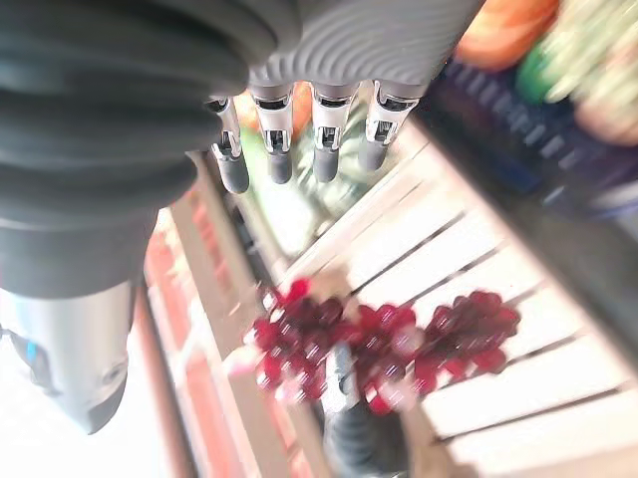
> Estimate how far from the lens pixel 295,395 is.
Roughly 23.9 cm.
> Compare the depth of pixel 293,347 and pixel 288,439. Which is farther?
Pixel 288,439.
> Find the distance between pixel 288,439 and pixel 295,395.
Roughly 30.5 cm.
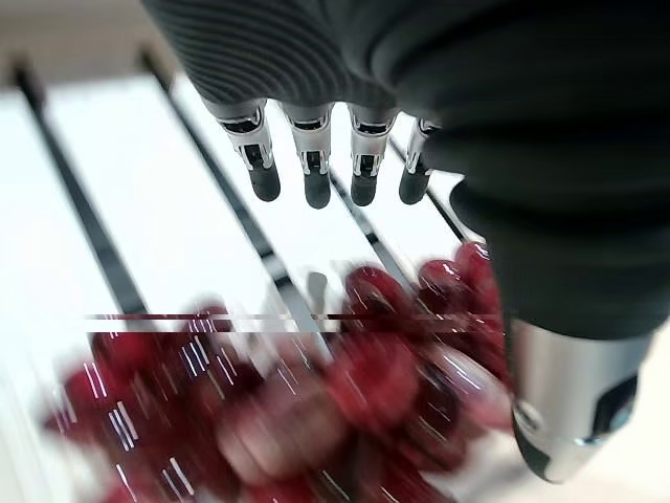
> Estimate how far from the lens pixel 469,210 is.
Roughly 6.4 cm.
> Compare the depth of pixel 492,232 and pixel 74,403. Which is farther?
Pixel 74,403.
> Find the distance between pixel 74,403 and pixel 492,232.
Roughly 15.2 cm.
